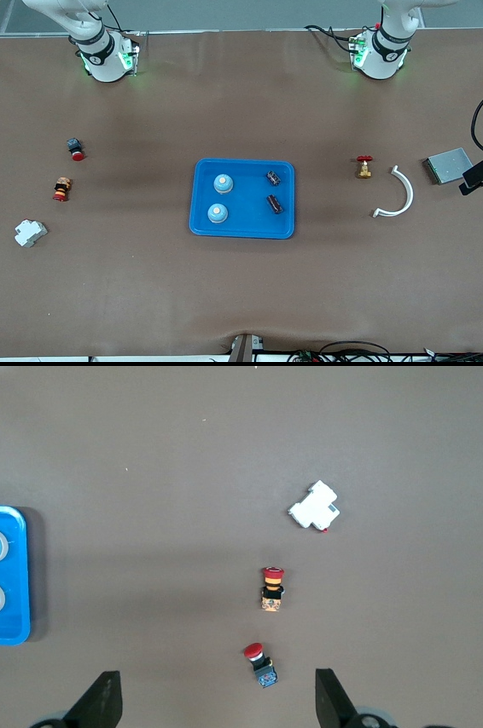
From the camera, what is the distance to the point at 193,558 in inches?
24.45

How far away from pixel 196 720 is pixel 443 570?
561mm

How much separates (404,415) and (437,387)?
0.229 feet

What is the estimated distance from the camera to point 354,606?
0.62 meters

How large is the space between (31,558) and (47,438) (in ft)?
0.76

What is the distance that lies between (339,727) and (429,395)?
64.3cm

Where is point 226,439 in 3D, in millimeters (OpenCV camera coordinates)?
(-27, -193, 597)

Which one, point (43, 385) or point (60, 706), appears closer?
point (43, 385)

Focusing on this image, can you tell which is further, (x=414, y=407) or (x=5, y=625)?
(x=5, y=625)

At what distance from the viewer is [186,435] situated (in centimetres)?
59.8

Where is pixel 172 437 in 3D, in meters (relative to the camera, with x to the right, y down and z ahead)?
(-0.124, -0.198, 0.599)

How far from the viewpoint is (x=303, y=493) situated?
1.981 ft

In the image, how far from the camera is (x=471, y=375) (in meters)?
0.57

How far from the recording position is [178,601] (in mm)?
630

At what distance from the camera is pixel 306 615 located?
62.7 centimetres

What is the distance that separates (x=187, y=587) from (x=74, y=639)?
0.827ft

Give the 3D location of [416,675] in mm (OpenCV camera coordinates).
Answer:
(342, 251, 634)

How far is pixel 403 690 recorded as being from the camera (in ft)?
2.09

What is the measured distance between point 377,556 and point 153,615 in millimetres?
438

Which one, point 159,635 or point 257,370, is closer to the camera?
point 257,370

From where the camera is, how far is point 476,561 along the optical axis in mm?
608
